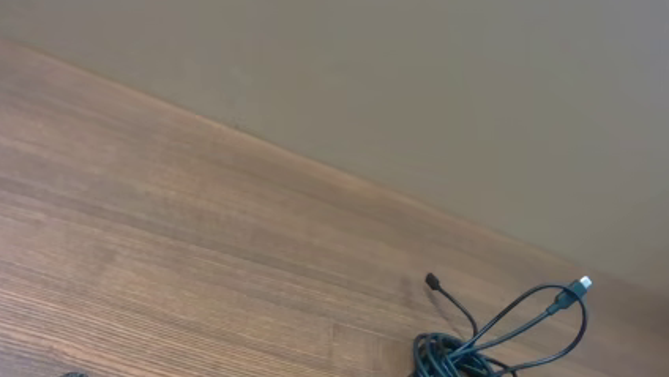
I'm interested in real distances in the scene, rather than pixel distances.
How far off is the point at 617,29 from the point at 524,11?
0.351ft

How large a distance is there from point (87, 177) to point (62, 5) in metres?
0.251

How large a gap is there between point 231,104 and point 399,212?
0.770 feet

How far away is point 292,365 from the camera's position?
0.331 meters

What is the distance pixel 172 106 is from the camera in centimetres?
60.1

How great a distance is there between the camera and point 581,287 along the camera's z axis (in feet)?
1.239

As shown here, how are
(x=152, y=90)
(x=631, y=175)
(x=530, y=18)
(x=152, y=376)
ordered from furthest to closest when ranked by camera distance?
(x=631, y=175), (x=152, y=90), (x=530, y=18), (x=152, y=376)

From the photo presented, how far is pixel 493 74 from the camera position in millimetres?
589

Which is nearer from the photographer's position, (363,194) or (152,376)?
(152,376)

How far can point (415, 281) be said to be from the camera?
485 mm

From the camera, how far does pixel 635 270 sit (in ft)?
2.331

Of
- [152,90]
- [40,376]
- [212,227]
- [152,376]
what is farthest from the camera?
[152,90]

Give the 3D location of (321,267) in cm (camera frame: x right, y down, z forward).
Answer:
(-1.2, 6.9, 44.3)

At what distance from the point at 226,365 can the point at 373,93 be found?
38.0 cm

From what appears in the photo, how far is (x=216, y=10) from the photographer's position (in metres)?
0.562

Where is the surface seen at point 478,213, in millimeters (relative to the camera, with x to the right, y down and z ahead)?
(191, 34, 673)

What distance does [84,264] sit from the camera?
0.335 meters

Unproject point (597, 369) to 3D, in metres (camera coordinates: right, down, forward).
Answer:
(0.256, 0.176, 0.478)

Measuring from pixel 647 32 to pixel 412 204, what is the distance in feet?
1.057

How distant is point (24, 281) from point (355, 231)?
30.3cm

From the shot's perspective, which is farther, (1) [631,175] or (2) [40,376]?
(1) [631,175]

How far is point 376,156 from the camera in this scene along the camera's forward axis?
63.9 centimetres

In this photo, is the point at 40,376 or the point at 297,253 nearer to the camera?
the point at 40,376
